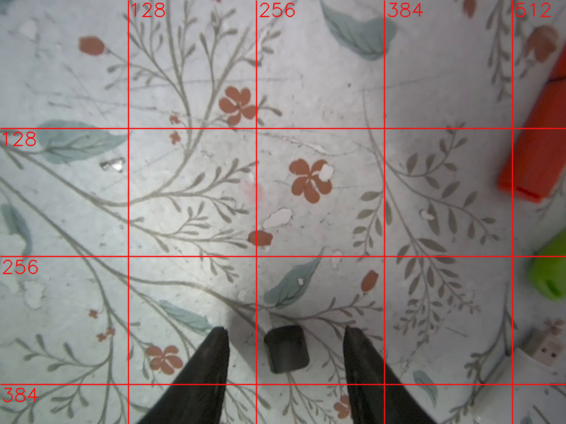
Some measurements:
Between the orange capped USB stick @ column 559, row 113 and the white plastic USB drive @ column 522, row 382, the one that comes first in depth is the orange capped USB stick.
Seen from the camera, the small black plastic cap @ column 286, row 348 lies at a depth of 3.9 inches.
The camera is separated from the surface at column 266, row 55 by 3.2 inches.
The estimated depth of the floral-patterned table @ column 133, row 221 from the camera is 3.6 inches.
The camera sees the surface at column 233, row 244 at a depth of 3.8 inches.
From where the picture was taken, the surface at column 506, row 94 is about 3.4 inches away.
